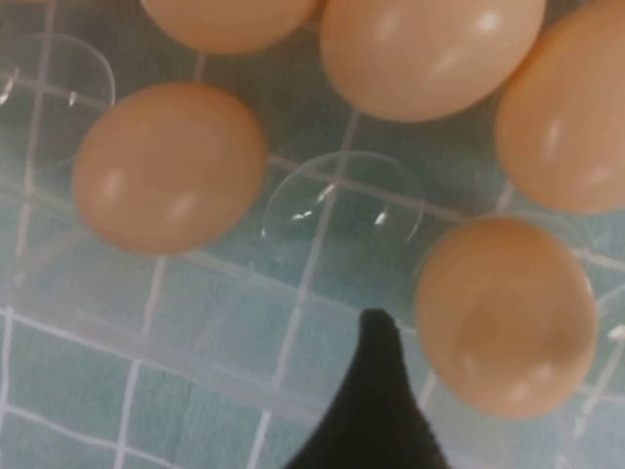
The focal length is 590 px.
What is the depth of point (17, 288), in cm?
20.7
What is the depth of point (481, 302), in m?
0.137
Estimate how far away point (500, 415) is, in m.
0.143
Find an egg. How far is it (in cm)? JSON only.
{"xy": [170, 165], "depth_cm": 14.4}
